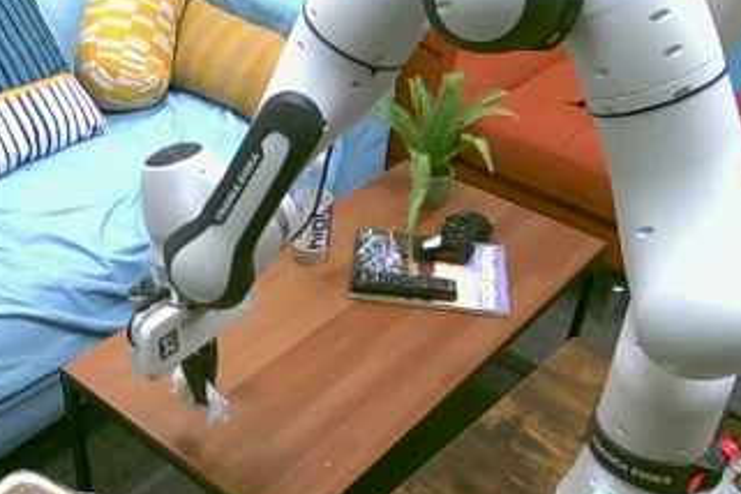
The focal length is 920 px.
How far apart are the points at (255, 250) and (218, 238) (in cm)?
3.8
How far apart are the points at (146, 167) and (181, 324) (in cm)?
19.8
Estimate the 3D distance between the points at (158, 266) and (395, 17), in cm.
40.0
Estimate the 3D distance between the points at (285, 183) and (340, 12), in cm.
16.0
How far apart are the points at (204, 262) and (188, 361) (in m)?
0.25
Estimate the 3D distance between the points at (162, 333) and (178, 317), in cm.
2.8
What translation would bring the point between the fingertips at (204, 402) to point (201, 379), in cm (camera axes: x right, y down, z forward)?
-0.1, -3.4, -3.5
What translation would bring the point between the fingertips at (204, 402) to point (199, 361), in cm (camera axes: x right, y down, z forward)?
-0.4, -5.8, -4.8
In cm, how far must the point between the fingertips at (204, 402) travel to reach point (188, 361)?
8.7
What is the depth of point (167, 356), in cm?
107.1
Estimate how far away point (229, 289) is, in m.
0.92
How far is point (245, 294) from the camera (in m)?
0.93
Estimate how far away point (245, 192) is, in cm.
87.0
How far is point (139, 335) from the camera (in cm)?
103.7
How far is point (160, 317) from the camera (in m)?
1.05
